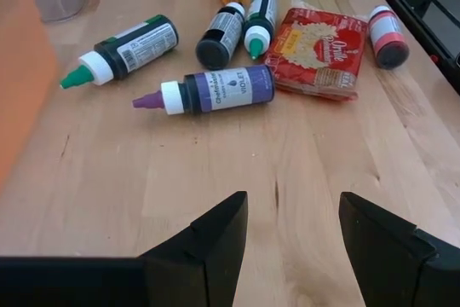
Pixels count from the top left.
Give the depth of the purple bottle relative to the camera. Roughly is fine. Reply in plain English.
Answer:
Looks like 23 centimeters.
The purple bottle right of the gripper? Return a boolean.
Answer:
false
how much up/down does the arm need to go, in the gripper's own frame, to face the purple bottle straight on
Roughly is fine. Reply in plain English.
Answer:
Estimate: 3 centimeters up.
